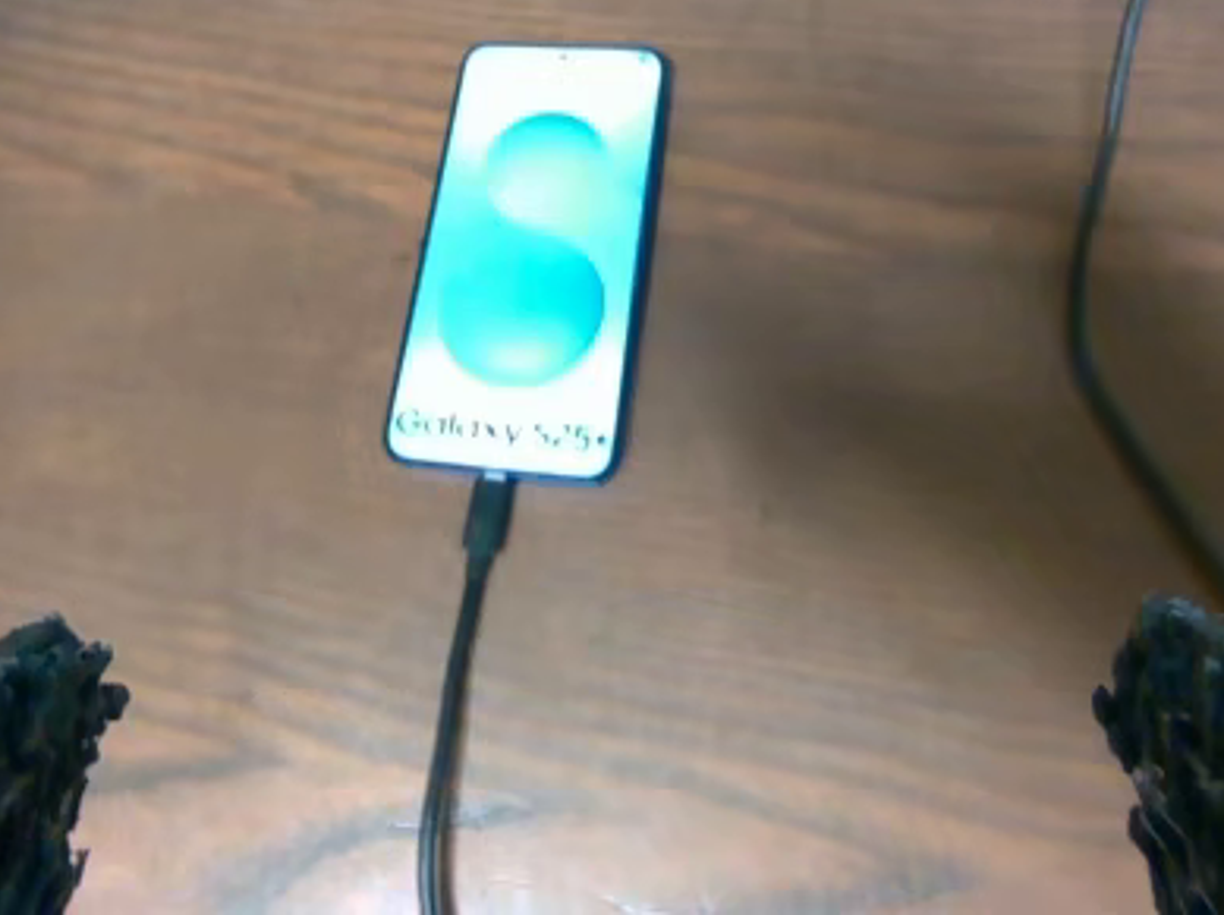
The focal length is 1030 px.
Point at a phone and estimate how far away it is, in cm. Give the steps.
Pixel: (536, 249)
Edges: (426, 240), (647, 272)
Span in pixels = √((647 - 426)² + (272 - 240)²) = 223 px
Actual span ≈ 7.5 cm
Depth = focal length × actual span / span in pixels = 1030 × 7.5 / 223 = 34.6 cm
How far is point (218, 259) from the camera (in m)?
0.362
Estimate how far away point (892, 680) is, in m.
0.284
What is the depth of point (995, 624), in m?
0.286
